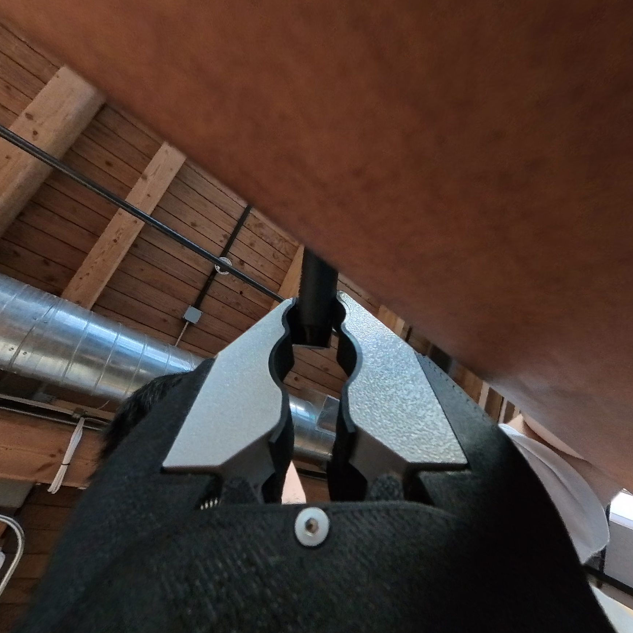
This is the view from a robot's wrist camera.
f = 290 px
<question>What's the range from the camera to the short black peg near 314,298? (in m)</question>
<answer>About 0.121 m</answer>
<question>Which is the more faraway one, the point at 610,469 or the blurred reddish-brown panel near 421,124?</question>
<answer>The point at 610,469</answer>
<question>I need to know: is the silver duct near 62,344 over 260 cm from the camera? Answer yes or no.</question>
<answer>No</answer>
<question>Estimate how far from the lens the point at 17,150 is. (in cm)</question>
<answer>About 145.1 cm</answer>
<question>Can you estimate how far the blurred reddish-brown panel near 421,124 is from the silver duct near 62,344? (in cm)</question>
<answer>About 163.1 cm</answer>
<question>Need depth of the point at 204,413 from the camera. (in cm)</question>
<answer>About 7.5 cm</answer>
